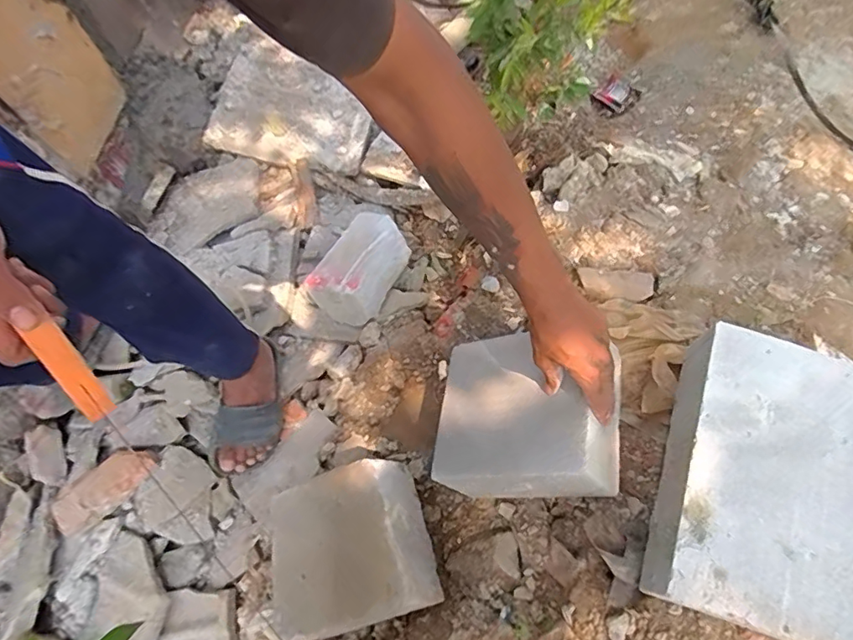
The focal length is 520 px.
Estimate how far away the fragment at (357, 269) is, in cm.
96.8
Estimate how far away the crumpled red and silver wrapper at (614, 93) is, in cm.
109.7
